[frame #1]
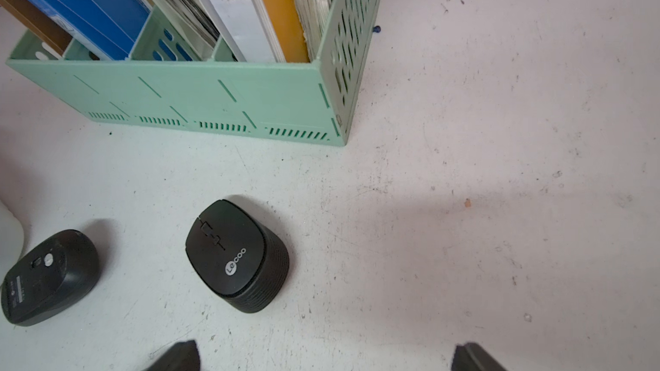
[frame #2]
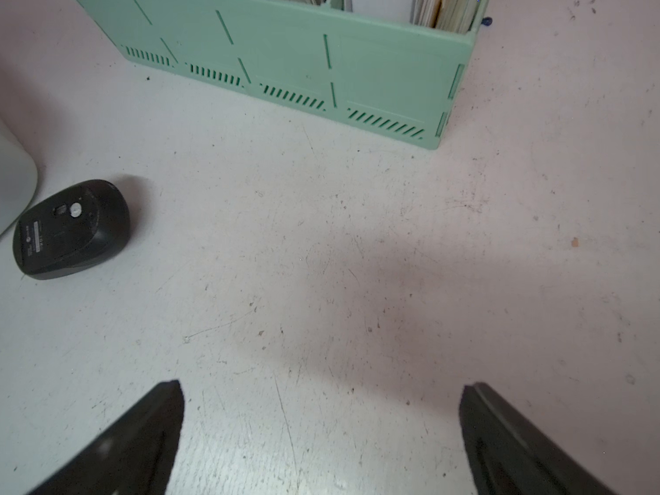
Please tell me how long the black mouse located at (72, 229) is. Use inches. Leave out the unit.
4

